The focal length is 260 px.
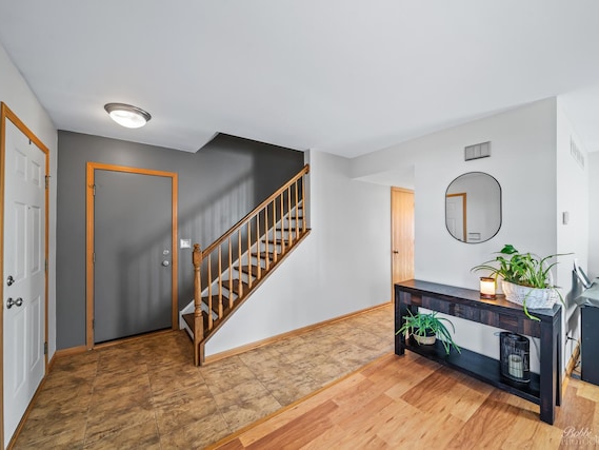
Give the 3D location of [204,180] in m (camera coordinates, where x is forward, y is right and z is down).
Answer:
(3.56, -1.35, -0.63)

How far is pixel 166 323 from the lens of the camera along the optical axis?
3222 millimetres

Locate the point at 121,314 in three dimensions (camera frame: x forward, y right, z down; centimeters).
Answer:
(292, -210, 105)

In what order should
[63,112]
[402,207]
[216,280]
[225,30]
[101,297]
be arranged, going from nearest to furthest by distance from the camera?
1. [225,30]
2. [63,112]
3. [101,297]
4. [216,280]
5. [402,207]

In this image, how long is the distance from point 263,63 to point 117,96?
1.28 meters

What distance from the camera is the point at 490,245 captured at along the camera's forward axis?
2.46 meters

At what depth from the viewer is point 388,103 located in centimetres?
222

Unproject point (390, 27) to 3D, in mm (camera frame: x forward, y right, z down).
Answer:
(1366, 473, -1036)

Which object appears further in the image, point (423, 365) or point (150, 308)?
point (150, 308)

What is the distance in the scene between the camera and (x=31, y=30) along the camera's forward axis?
51.3 inches

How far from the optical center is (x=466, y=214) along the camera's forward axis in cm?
261

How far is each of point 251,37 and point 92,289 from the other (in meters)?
3.00

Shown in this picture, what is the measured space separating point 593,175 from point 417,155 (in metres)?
2.57

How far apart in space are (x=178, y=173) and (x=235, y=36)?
2342 millimetres

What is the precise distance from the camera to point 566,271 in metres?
2.35

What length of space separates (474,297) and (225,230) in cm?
303

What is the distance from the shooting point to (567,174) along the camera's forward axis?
239 centimetres

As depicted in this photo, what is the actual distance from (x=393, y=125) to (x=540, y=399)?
250 centimetres

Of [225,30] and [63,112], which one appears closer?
[225,30]

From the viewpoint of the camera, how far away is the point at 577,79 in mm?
1885

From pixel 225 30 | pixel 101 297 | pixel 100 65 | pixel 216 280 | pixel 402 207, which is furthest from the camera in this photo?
pixel 402 207

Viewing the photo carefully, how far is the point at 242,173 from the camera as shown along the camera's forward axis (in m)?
3.94

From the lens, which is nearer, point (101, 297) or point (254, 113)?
point (254, 113)
